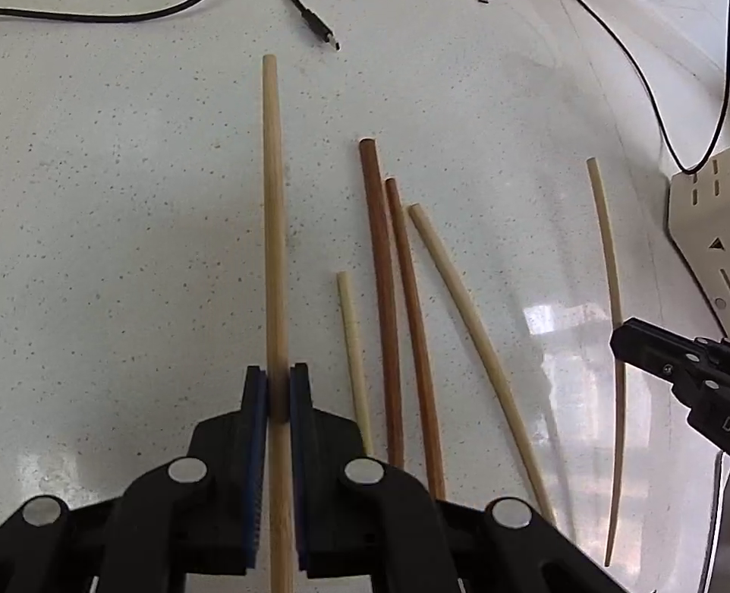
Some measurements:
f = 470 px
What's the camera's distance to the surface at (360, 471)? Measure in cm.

8.1 cm.

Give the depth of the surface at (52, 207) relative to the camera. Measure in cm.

15.5 cm.

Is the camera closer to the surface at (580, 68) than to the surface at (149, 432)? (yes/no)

No.

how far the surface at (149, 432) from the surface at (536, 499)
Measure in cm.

20.2 cm.

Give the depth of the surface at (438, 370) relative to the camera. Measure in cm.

21.6 cm.

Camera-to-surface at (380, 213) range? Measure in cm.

21.4 cm.

